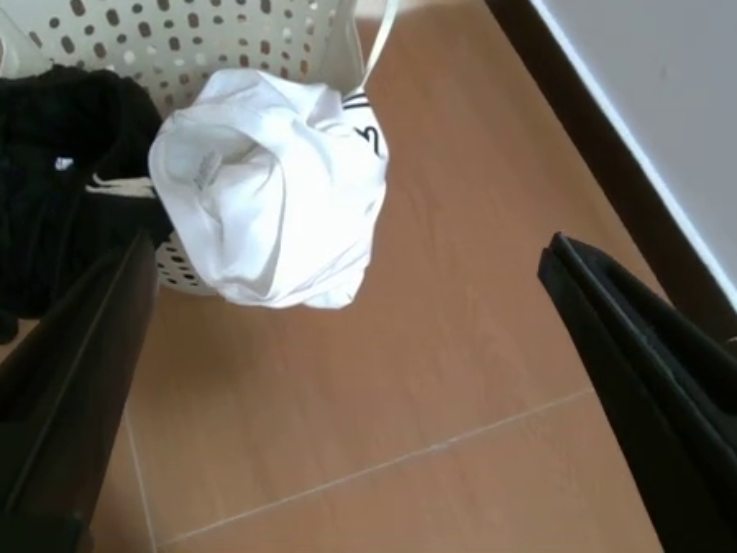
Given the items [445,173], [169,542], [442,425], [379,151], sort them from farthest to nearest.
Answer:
[445,173], [442,425], [169,542], [379,151]

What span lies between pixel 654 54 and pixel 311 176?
0.604m

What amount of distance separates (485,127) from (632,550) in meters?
0.679

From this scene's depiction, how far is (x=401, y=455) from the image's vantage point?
2.375 feet

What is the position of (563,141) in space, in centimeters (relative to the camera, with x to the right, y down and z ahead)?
(34.1, -23.6, 97.8)

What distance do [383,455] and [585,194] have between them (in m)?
0.553

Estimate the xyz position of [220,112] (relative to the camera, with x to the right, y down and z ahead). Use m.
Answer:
(-0.140, -0.156, 0.498)

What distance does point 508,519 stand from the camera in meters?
0.708

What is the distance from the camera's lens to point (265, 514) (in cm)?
67.2

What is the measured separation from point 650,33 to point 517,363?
1.645ft

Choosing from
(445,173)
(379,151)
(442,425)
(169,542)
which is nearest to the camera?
(379,151)

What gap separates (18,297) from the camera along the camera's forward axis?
443 millimetres

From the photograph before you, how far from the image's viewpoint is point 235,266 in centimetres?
48.6

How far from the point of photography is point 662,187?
85.4cm

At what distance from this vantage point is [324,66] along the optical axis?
708mm

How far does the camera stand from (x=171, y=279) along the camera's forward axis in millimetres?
703

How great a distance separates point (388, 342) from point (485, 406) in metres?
0.160

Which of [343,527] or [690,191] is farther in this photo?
[690,191]

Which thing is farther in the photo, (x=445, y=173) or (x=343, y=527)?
(x=445, y=173)

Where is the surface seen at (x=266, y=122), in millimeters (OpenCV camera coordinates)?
(-93, -141, 485)

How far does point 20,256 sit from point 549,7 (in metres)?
0.923

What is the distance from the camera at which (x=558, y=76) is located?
974 mm
